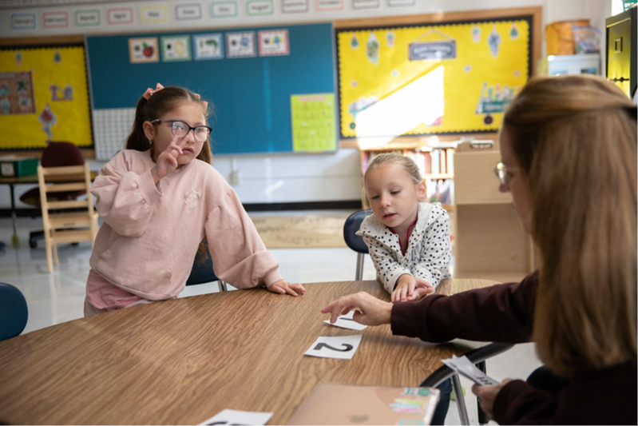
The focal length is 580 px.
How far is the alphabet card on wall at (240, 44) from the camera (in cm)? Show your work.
Opposite edges: (226, 44), (255, 44)
Physical span ≈ 32.1 cm
Apparent span = 255 - 226 = 29 px
Distance = focal length * physical span / apparent span = 580 * 32.1 / 29 = 642.0 cm
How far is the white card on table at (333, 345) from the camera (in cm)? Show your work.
Opposite edges: (307, 350), (358, 347)
Physical span ≈ 9.8 cm
Apparent span = sqrt((358 - 307)^2 + (350 - 347)^2) = 51 px
Distance = focal length * physical span / apparent span = 580 * 9.8 / 51 = 111.5 cm
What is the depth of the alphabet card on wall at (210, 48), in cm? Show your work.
Opposite edges: (193, 46), (223, 46)
Physical span ≈ 32.4 cm
Apparent span = 223 - 193 = 30 px
Distance = focal length * physical span / apparent span = 580 * 32.4 / 30 = 626.4 cm
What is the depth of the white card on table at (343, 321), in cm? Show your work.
Opposite edges: (324, 320), (367, 326)
Physical span ≈ 9.2 cm
Apparent span = sqrt((367 - 324)^2 + (326 - 320)^2) = 43 px
Distance = focal length * physical span / apparent span = 580 * 9.2 / 43 = 124.1 cm
